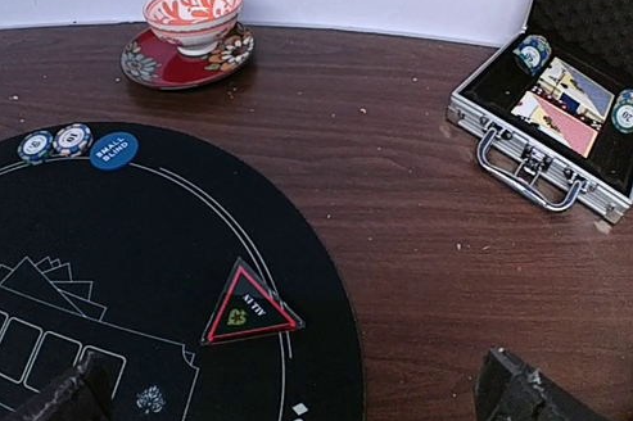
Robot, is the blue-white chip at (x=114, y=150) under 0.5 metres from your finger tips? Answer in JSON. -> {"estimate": true}
